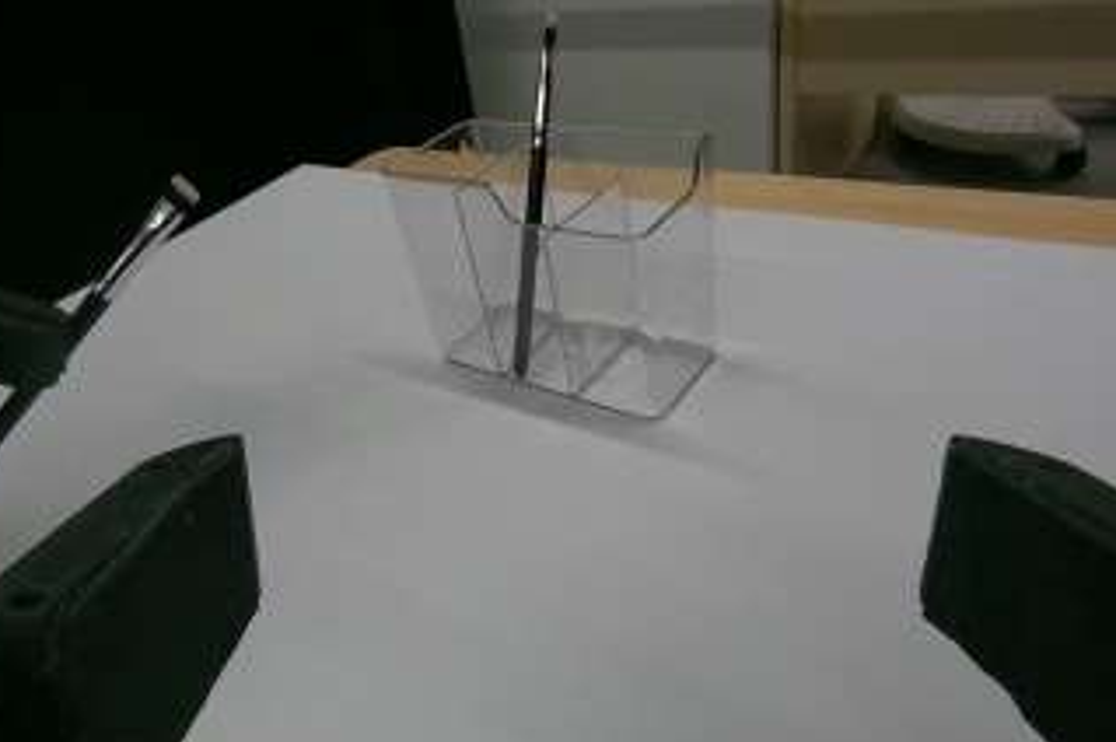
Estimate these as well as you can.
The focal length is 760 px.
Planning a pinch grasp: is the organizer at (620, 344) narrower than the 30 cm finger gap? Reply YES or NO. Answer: YES
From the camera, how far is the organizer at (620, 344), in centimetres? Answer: 30.2 cm
